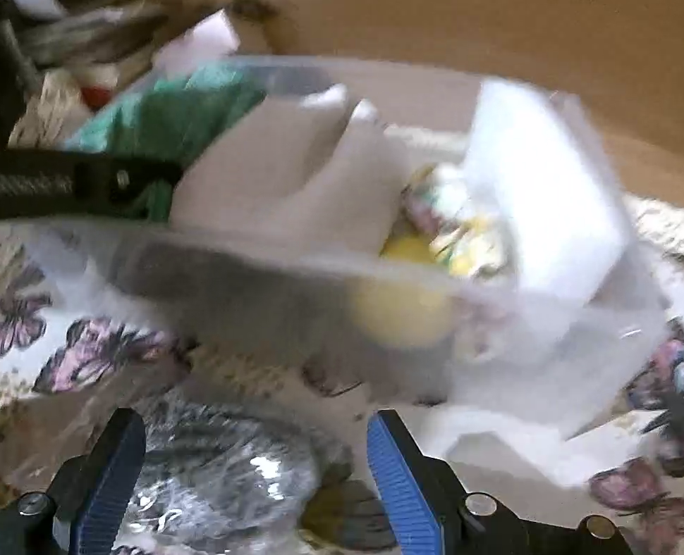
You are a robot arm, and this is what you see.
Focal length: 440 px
Quick one: depth of the surface at (173, 310)? Tell me briefly. -> It's roughly 16.6 centimetres from the lens.
Quick one: the surface at (261, 220) nearer the lens than the surface at (437, 20)? (Y/N) -> Y
How far is the surface at (23, 77) beyond the surface at (556, 161) as seen from the camera? Tell me briefly. -> Roughly 9.4 centimetres.
Find the distance between the surface at (292, 320) and the camera. Tell me briefly. -> Roughly 15.0 centimetres from the viewpoint.
How far off is the surface at (139, 527) from whoever took this picture? Tell me briefly. -> About 12.1 centimetres from the camera.
